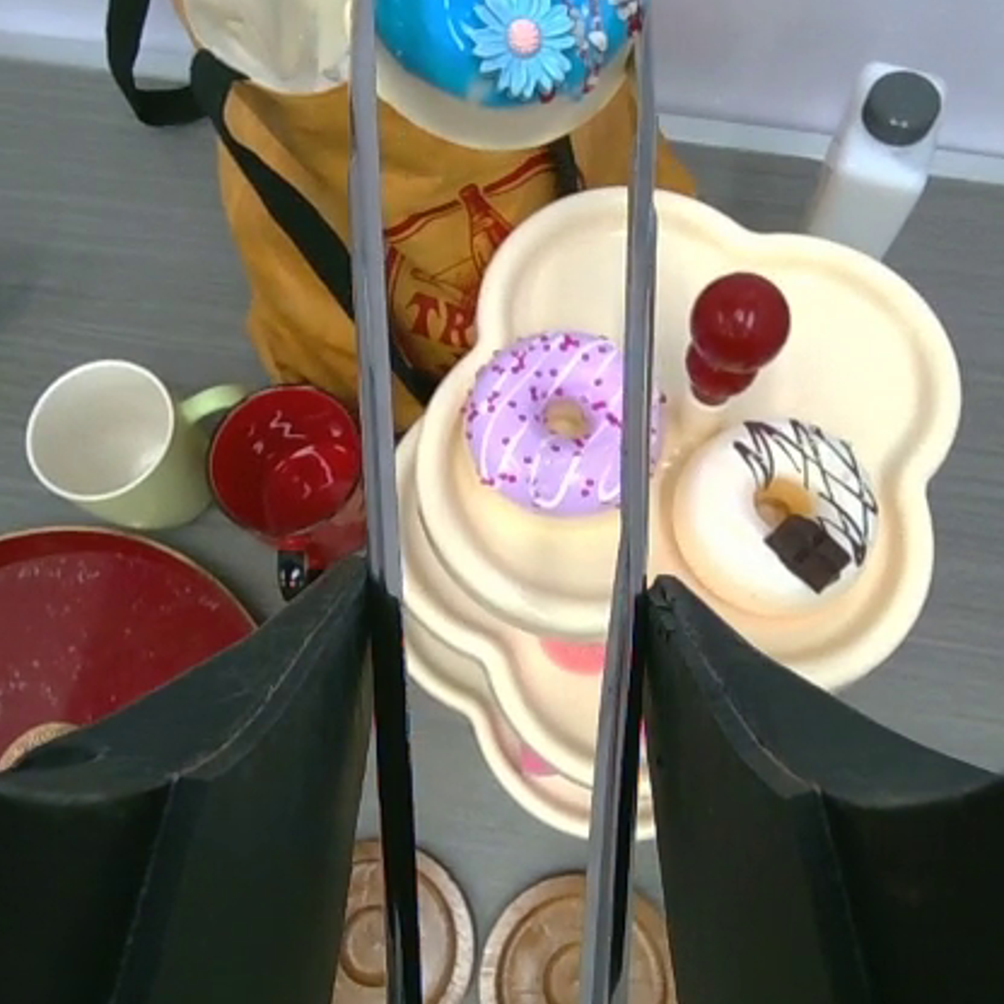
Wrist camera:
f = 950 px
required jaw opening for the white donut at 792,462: 65 mm
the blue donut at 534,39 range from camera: 173 mm
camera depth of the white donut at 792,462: 313 mm
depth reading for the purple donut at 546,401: 319 mm
